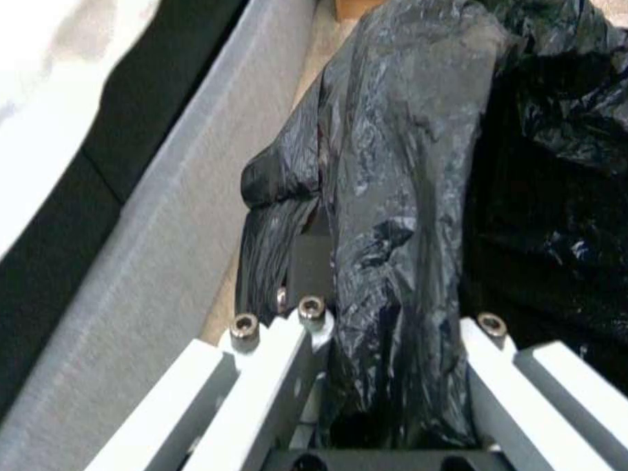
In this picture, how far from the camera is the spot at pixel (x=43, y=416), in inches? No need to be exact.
Approximately 12 in.
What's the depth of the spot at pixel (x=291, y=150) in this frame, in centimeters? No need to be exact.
Approximately 16 cm.
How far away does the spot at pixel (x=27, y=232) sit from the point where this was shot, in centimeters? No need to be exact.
Approximately 30 cm.
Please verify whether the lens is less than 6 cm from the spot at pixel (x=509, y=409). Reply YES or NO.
NO.
